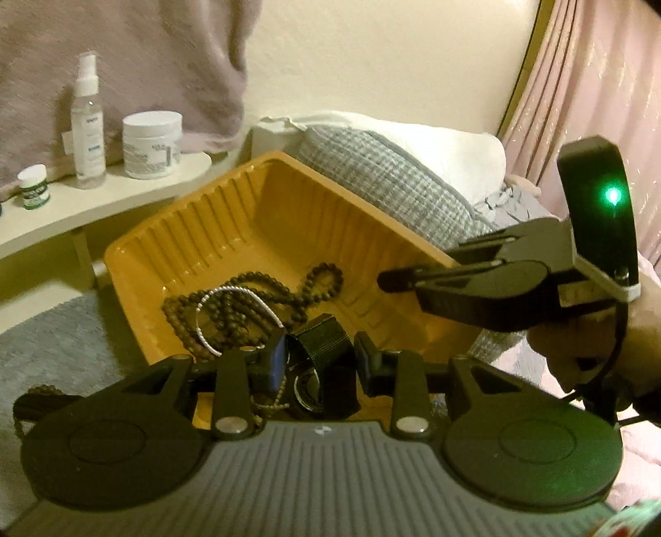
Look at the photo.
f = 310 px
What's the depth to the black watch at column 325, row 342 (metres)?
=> 0.139 metres
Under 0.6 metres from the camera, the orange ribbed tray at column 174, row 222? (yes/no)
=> yes
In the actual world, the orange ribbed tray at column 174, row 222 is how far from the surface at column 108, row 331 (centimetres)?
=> 11.7 centimetres
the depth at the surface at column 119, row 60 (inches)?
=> 7.7 inches
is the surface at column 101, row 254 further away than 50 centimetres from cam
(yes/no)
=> no
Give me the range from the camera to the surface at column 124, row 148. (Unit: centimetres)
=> 23.3 centimetres
